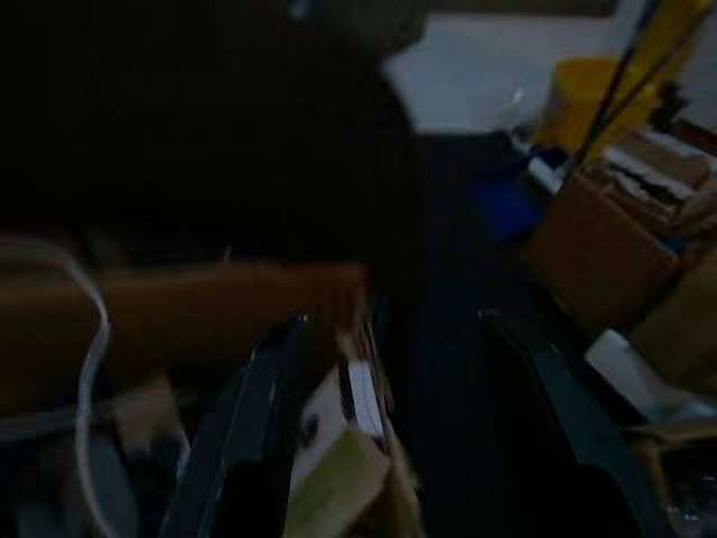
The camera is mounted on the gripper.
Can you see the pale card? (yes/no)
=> Yes.
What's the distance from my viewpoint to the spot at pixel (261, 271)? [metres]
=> 0.350 m.
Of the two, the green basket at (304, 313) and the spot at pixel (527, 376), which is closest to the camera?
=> I'd need a view that shows the green basket, and this one doesn't.
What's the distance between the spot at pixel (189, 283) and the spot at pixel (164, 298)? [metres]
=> 0.024 m.
